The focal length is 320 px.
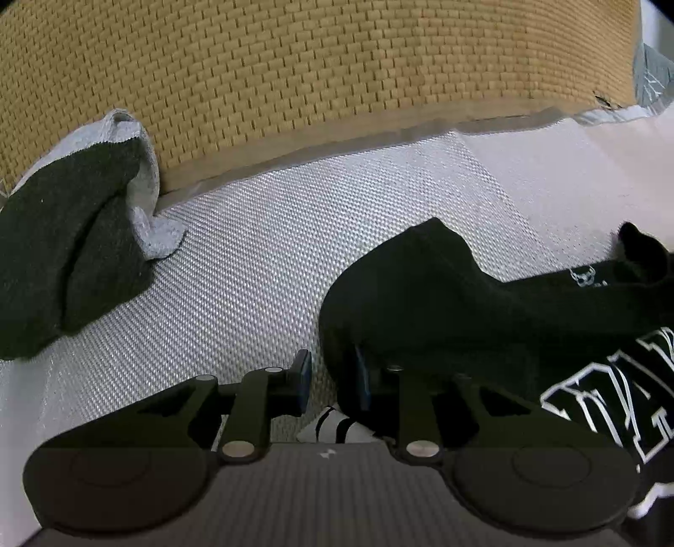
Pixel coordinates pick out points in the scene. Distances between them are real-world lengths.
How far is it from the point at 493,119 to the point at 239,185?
0.833 feet

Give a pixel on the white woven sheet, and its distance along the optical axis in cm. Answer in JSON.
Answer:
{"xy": [253, 261], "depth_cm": 19.7}

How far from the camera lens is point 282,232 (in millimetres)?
207

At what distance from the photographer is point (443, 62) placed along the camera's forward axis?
247 mm

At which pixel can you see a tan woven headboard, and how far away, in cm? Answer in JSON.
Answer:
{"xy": [295, 84], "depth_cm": 24.9}

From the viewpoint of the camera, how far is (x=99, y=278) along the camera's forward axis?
17.3cm

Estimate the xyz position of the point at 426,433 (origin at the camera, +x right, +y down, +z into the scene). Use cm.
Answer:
(2.1, 3.5, 6.4)

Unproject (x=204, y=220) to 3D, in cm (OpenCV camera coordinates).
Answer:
(-10.2, -4.8, 23.1)

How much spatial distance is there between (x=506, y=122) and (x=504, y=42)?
0.107 metres

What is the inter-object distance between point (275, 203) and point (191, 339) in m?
0.117

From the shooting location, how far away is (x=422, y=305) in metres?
0.149

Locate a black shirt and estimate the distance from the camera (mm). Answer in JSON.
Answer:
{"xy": [442, 303], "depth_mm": 147}

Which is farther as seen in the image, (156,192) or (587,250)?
(156,192)

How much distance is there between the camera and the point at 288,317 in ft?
0.552

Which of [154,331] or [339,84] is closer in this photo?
[154,331]

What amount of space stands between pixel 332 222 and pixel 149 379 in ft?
0.501

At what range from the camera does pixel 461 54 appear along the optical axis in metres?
0.243

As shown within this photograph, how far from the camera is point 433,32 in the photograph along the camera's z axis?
0.228 meters

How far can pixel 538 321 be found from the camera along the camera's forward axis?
0.453ft

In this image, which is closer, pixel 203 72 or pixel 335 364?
pixel 335 364
